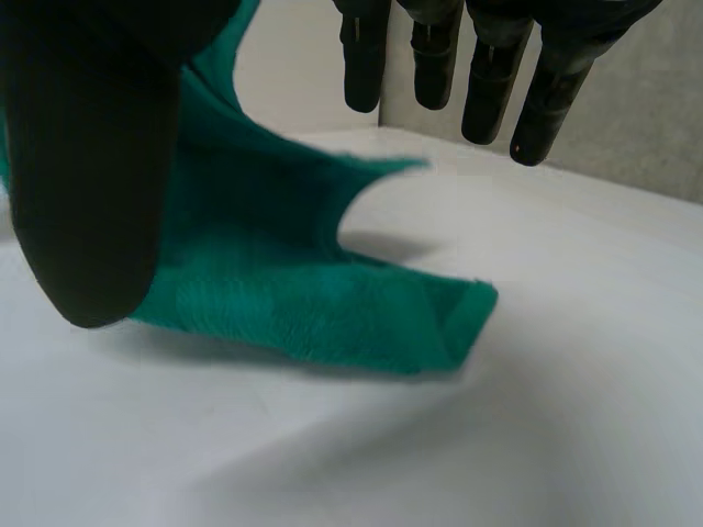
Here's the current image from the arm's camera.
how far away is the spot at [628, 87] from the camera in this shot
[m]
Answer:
0.519
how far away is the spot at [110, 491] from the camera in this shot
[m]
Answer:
0.159
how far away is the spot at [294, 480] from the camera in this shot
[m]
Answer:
0.165
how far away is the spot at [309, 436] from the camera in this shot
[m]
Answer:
0.184
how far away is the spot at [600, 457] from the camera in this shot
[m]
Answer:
0.180
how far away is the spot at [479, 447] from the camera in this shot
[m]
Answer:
0.182
